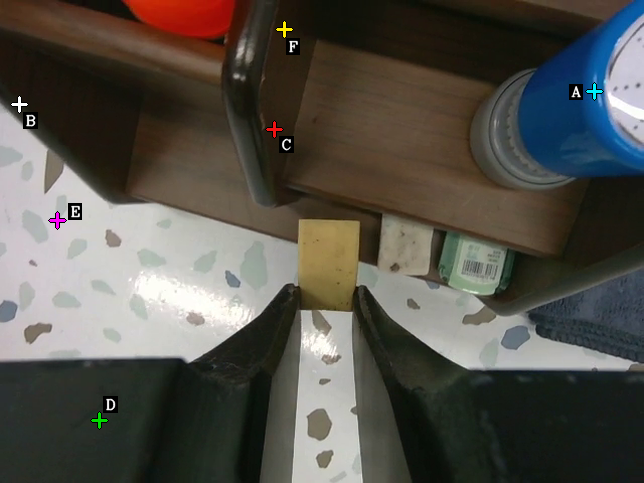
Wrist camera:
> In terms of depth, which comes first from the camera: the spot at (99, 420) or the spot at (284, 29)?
The spot at (99, 420).
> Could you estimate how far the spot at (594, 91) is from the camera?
Roughly 2.3 inches.
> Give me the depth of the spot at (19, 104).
Roughly 4.6 inches.
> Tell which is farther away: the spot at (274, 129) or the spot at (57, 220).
The spot at (57, 220).
